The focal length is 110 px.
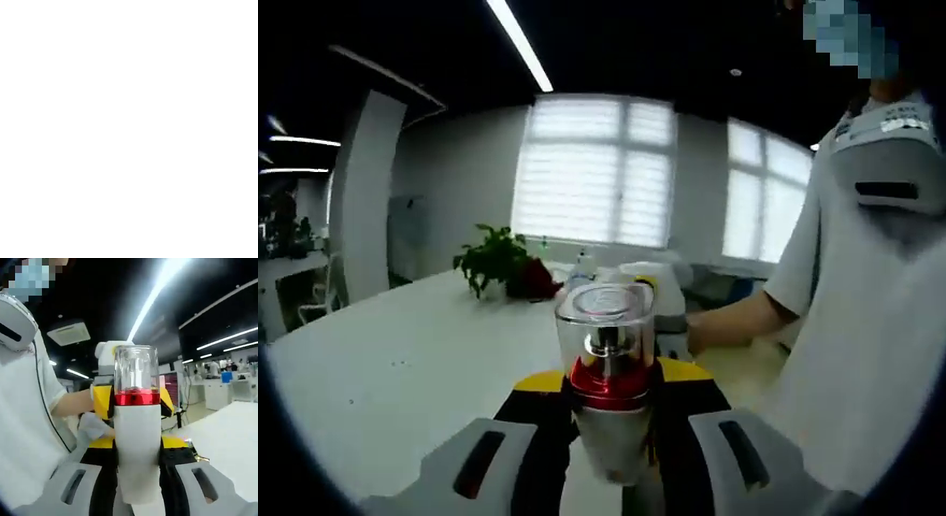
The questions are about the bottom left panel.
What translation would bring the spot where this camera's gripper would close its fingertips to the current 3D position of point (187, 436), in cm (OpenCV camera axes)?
(30.5, 22.7, 41.9)

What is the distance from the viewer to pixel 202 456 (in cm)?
33.5

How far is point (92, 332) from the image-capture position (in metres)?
2.758

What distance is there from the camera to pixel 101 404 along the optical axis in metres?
0.097

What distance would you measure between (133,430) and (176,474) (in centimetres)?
4.6

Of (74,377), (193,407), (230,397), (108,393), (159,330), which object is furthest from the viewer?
(74,377)

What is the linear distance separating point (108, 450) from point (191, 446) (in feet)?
1.743

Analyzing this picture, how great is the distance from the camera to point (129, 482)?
0.080 metres

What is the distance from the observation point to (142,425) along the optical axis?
82mm

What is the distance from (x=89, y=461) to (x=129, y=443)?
0.035 metres

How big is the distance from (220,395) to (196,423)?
6.934 ft

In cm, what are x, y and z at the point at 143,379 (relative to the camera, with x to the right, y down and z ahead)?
(1.1, -0.5, 8.5)

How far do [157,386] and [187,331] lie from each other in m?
4.358

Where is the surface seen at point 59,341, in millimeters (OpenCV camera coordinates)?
(-1894, -1214, 2501)

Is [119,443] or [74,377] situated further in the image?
[74,377]

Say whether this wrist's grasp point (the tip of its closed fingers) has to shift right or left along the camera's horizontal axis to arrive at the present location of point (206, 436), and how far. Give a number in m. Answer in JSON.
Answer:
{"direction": "right", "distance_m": 0.390}

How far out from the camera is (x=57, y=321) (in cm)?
176.6

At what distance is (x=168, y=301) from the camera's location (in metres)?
1.987

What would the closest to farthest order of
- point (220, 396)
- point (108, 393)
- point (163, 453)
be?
point (163, 453)
point (108, 393)
point (220, 396)

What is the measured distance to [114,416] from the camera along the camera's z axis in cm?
9.3

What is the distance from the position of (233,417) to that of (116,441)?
2.851 ft

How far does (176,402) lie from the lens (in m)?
0.665

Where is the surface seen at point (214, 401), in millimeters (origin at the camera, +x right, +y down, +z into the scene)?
(2090, 368, 2224)

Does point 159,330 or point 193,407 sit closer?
point 159,330

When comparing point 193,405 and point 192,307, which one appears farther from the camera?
point 193,405

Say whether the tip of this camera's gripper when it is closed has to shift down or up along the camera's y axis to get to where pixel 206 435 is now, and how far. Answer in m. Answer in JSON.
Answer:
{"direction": "down", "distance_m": 0.215}

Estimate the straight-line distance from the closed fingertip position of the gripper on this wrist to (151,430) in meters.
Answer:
0.050
